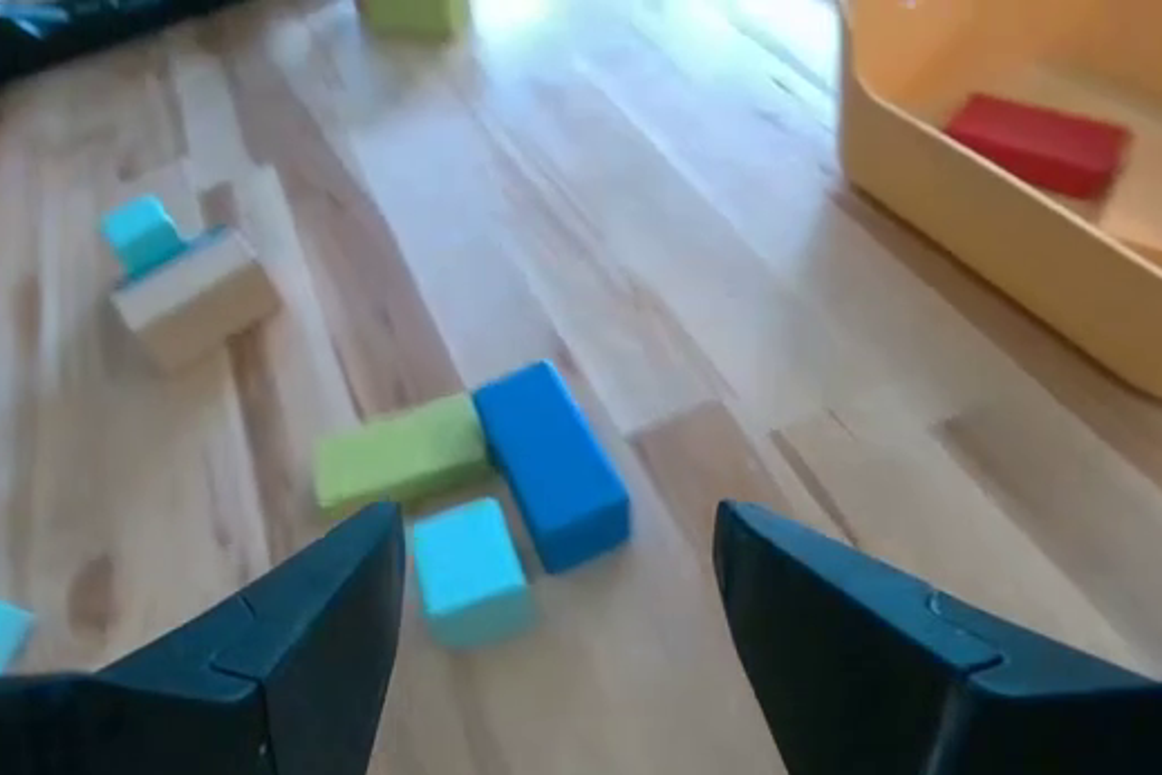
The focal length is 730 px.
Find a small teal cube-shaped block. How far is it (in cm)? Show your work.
Location: (478, 605)
Opposite edges: (446, 511), (489, 640)
Size in pixels = sqrt((489 - 446)**2 + (640 - 511)**2) = 136 px
True size ~ 4.1 cm
Distance = focal length * true size / size in pixels = 730 * 4.1 / 136 = 22.0 cm
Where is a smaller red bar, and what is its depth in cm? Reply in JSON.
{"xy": [1060, 148], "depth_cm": 28.3}
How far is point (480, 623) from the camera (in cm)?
21.6
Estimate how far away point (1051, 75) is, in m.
0.324
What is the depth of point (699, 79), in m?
0.385
